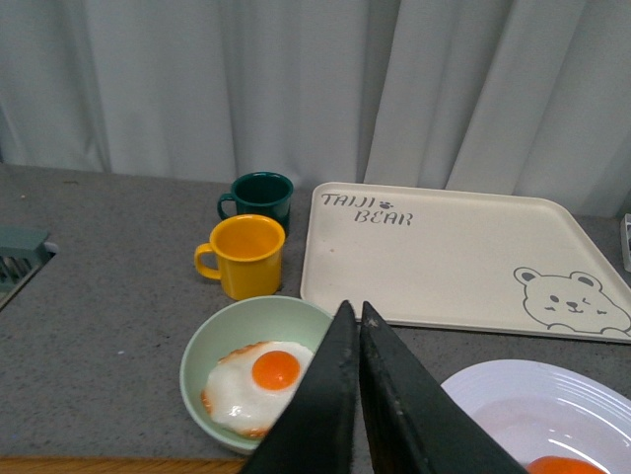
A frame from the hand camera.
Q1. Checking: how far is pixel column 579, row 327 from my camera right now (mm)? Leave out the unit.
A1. 418

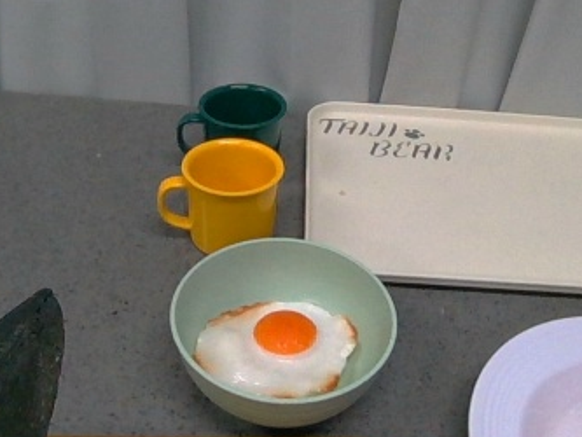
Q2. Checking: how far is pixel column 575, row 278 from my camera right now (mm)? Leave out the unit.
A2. 543

